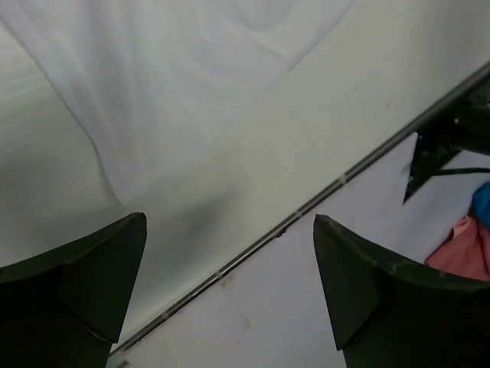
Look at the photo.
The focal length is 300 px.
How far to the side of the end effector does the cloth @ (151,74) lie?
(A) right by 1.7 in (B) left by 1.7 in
B
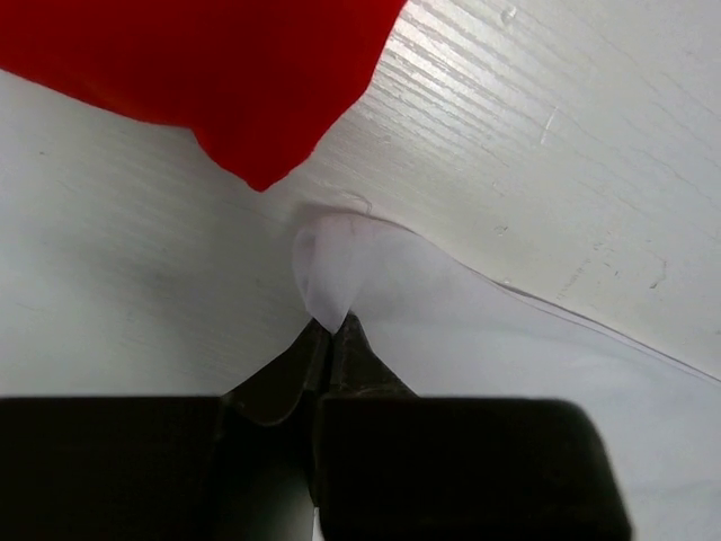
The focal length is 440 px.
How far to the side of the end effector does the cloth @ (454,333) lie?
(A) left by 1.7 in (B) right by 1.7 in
B
